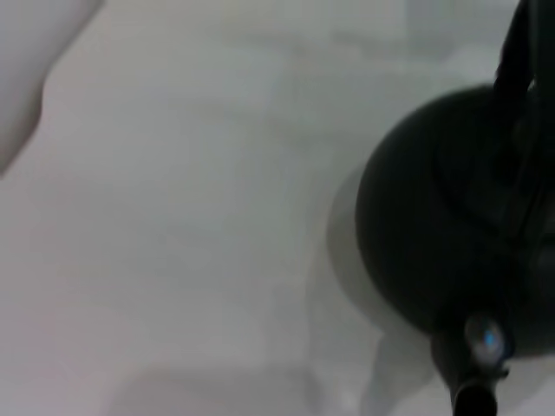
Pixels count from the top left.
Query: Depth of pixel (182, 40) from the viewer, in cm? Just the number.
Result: 43.7
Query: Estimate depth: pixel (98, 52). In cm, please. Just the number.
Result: 43.4
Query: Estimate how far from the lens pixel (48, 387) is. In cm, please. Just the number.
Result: 30.0
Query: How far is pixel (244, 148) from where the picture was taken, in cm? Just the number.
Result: 37.4
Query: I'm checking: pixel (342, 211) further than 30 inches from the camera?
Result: No.
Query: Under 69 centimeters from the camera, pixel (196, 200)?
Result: Yes.
